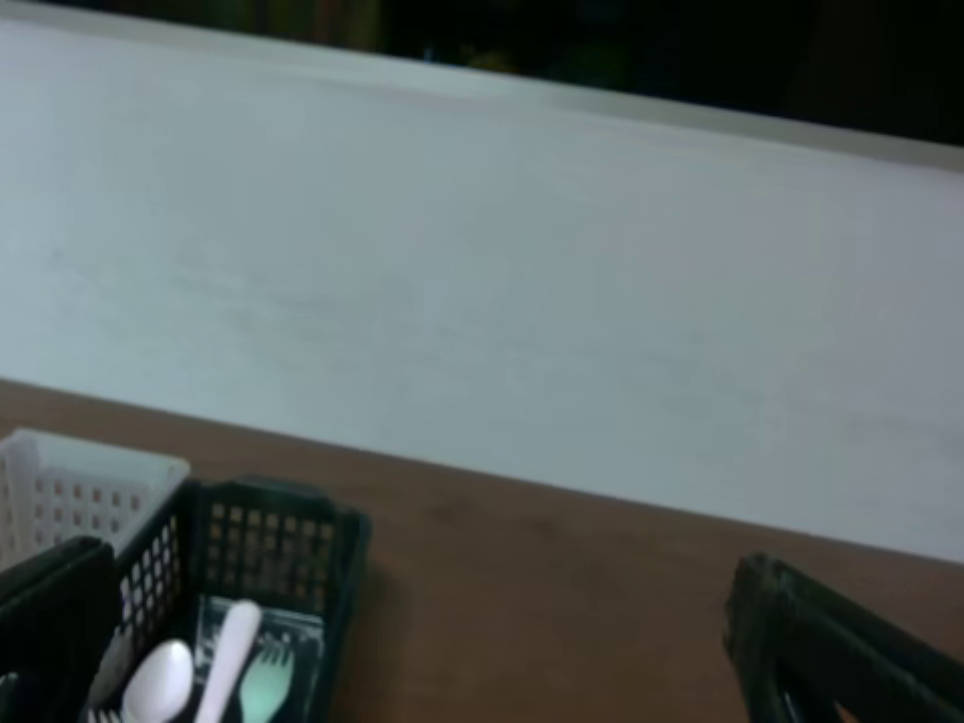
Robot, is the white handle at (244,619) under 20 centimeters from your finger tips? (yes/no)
no
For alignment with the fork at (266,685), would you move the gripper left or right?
left
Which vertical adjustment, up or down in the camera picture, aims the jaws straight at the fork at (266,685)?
down
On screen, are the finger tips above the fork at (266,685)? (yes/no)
yes
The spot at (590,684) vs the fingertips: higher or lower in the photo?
lower
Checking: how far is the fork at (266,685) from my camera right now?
35.9 centimeters
